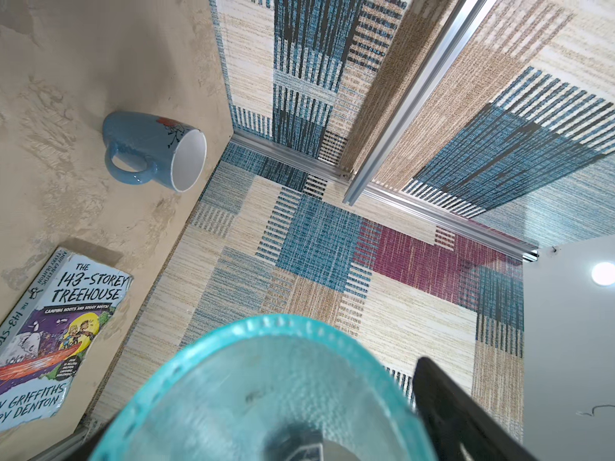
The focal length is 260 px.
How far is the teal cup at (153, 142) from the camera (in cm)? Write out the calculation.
Physical size ≈ 7.7 cm
Edges: (148, 181), (158, 116)
Size in pixels = √((158 - 148)² + (181 - 116)²) = 66 px
Distance = focal length × physical size / size in pixels = 260 × 7.7 / 66 = 30.3 cm
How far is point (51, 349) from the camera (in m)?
0.326
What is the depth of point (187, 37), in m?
0.401
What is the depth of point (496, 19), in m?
0.341
